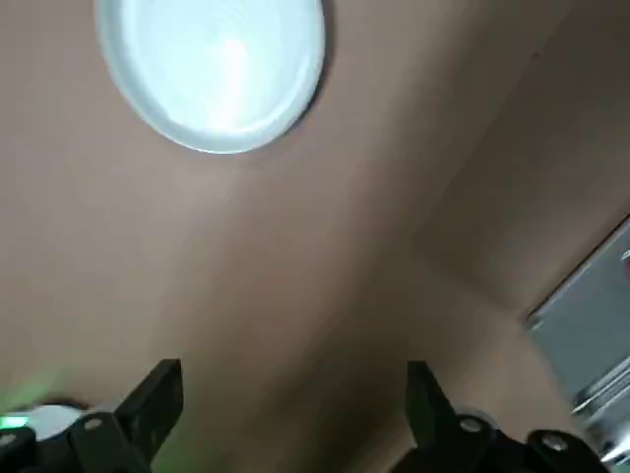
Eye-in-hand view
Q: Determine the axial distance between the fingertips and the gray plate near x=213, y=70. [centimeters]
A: 19.3 cm
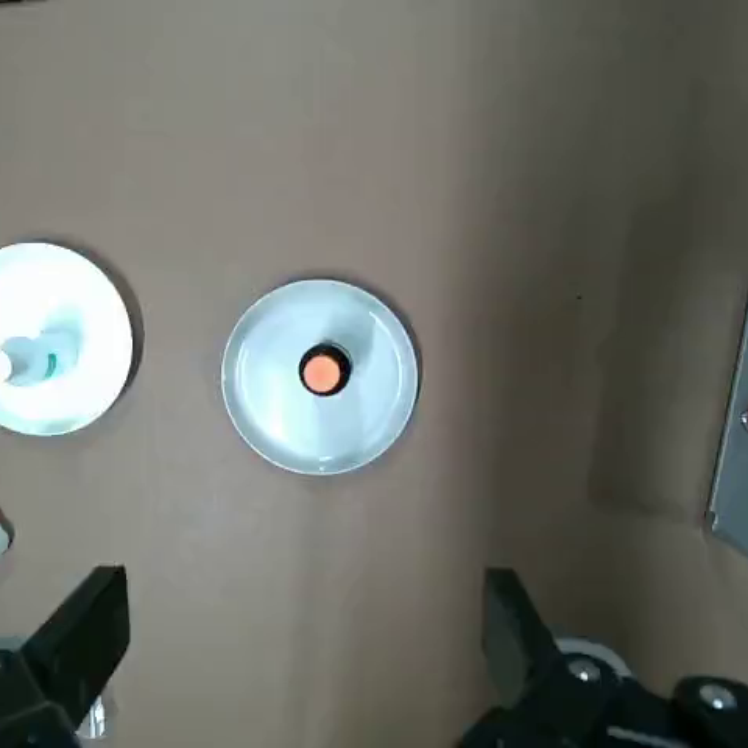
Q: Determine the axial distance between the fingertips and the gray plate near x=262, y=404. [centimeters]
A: 43.2 cm
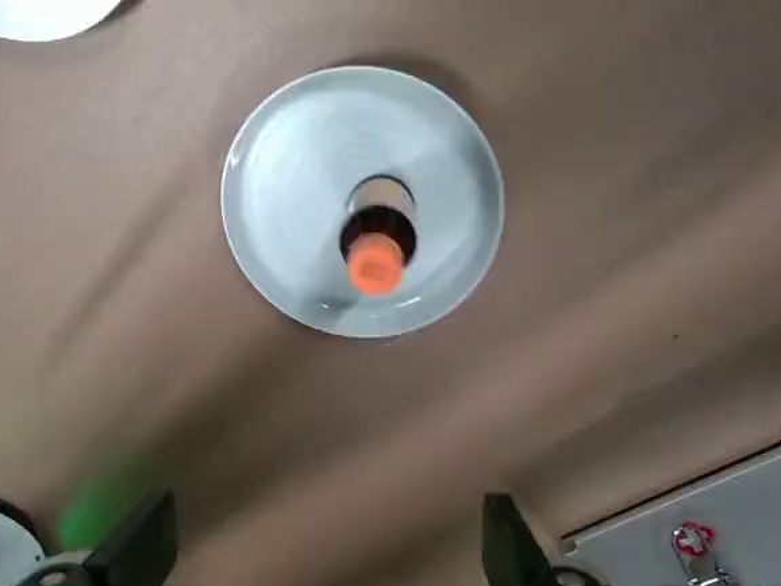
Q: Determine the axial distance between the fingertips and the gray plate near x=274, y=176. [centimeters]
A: 20.2 cm
